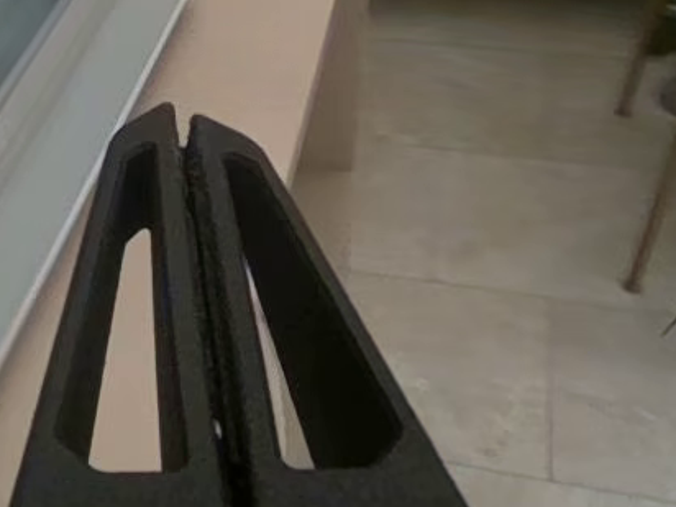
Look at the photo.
Query: How far does the point at (481, 371) lie from the point of view of this shot? Roughly is fine.
Result: 1.6 meters
Query: How far does the point at (547, 56) lie from the point of view of this shot? Roughly is fine.
Result: 2.2 meters
Query: How far does the point at (560, 2) lie from the point of view of this shot? Roughly is fine.
Result: 2.4 meters
Query: How far does the point at (635, 437) lie from the point of view of this shot? Roughly is fine.
Result: 1.6 meters
Query: How far does the point at (164, 7) lie from the point of view of this shot? Roughly is fine.
Result: 0.6 meters
Query: How far does the point at (532, 317) lie from the point of view of this shot? Roughly is fine.
Result: 1.7 meters
